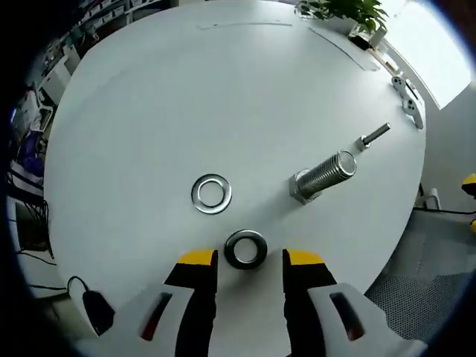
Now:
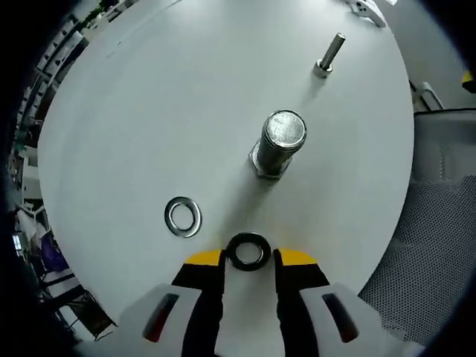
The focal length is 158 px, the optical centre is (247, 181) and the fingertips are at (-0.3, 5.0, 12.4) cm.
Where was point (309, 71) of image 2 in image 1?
[352, 141]
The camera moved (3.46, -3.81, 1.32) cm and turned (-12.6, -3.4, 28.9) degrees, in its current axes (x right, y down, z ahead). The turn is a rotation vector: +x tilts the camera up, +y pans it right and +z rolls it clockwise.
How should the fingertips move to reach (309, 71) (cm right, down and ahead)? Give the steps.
In image 1: (352, 141)
Lens distortion: large, but it has little effect on this depth
Without the rotation = (352, 141) rotated by (12.6, 3.4, -28.9) degrees = (332, 41)
Disparity in y = 41 - 71 = -30 px
Pixels from centre = 41 - 181 = -140 px
Depth = (focal length * move down - pixels from centre * move ahead) / disparity = (158 * (-3.81) - (-140) * 1.32) / (-30) = (-601.98 - (-184.8)) / (-30) = -417.18 / (-30) = 13.9 cm
Right of the camera: about 7.2 cm
Down from the camera: about -12.6 cm
Offset = (right, down, depth) - fingertips = (7.2, -12.6, 13.9) - (-0.3, 5.0, 12.4) = (7.5, -17.6, 1.5) cm
Between the fingers? no
